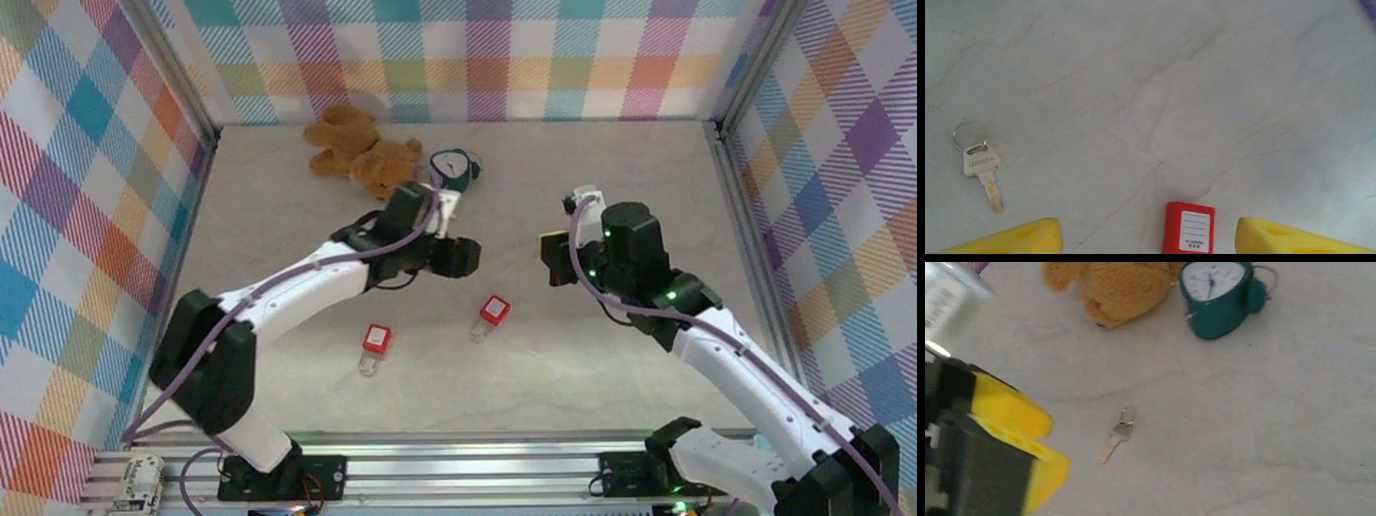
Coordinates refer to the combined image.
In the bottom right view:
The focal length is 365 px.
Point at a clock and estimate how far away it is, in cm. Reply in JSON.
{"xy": [1219, 289], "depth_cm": 39.2}
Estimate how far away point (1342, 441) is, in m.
0.318
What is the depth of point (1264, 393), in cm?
36.9
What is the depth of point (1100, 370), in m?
0.465
